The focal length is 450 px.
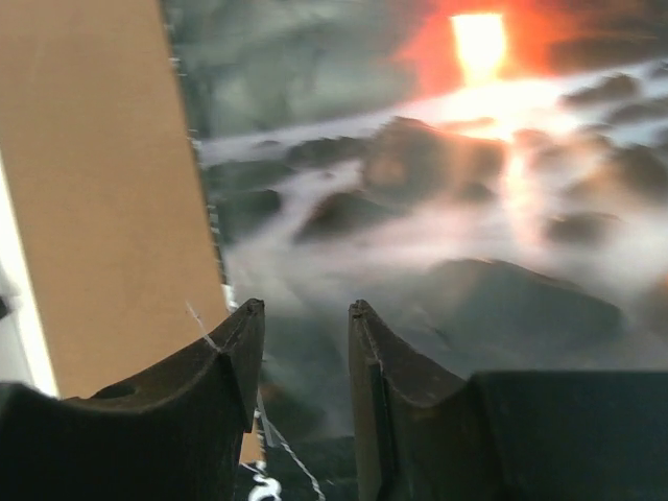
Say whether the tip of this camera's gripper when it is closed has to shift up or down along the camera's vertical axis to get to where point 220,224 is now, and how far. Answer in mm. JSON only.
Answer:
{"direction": "up", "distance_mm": 33}

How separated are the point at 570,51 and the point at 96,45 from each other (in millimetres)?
233

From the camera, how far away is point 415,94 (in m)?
0.228

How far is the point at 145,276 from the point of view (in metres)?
0.252

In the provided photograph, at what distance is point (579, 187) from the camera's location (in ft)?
0.794

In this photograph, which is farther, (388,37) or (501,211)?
(501,211)

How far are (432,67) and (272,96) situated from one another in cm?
8.1

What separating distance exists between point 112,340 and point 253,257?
0.099 m

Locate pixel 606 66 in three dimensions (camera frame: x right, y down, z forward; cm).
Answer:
(13.5, -9.1, 22.5)

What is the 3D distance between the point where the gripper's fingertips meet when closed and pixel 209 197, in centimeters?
11.9

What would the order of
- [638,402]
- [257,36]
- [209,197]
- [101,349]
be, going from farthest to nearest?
[101,349] > [209,197] > [257,36] > [638,402]

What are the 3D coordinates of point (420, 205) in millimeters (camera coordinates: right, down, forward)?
(46, -24, 244)

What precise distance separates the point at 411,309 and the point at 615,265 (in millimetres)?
117

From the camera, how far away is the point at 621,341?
26.8 cm

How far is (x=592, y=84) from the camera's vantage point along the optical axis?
0.745ft

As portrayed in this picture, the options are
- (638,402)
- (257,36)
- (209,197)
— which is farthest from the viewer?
(209,197)

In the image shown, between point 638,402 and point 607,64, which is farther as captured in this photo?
point 607,64

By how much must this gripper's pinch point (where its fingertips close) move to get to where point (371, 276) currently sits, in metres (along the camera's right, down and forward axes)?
(0.031, -0.005, 0.106)

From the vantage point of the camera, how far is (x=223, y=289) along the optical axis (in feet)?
0.840

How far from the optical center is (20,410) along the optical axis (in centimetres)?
3.7

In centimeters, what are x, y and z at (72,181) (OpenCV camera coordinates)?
(-13.8, -3.7, 23.6)

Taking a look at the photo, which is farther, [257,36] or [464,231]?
[464,231]

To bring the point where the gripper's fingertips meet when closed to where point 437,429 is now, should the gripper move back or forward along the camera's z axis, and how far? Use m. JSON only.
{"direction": "back", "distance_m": 0.103}

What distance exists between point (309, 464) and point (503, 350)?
14.3 cm

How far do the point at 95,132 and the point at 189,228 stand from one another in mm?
67

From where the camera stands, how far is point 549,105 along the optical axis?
0.230 m

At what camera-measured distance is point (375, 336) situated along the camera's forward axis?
4.19 inches
